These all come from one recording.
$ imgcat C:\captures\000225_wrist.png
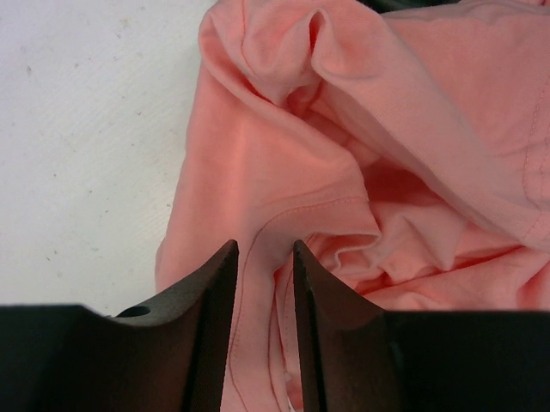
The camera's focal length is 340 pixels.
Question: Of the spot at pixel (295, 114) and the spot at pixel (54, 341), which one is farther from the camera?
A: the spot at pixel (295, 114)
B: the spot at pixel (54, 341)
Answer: A: the spot at pixel (295, 114)

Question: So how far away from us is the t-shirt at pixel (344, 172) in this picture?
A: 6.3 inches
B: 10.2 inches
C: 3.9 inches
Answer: A: 6.3 inches

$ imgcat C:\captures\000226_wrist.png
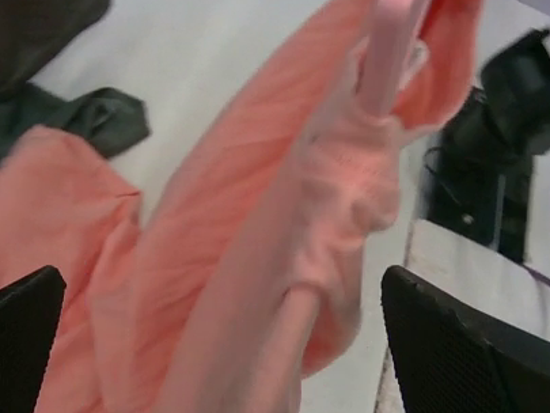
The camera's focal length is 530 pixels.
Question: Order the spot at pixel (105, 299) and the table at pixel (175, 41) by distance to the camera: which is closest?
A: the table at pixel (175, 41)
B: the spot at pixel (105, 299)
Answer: B: the spot at pixel (105, 299)

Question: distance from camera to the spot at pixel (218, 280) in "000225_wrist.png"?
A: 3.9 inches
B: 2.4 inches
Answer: A: 3.9 inches

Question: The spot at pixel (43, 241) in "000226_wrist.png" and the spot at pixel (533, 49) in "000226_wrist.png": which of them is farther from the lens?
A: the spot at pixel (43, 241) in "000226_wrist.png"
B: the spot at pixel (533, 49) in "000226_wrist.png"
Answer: B: the spot at pixel (533, 49) in "000226_wrist.png"

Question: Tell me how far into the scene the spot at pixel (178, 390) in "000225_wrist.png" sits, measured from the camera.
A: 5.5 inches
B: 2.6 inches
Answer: B: 2.6 inches

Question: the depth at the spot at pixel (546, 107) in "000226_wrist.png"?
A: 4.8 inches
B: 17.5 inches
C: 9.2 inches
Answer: B: 17.5 inches

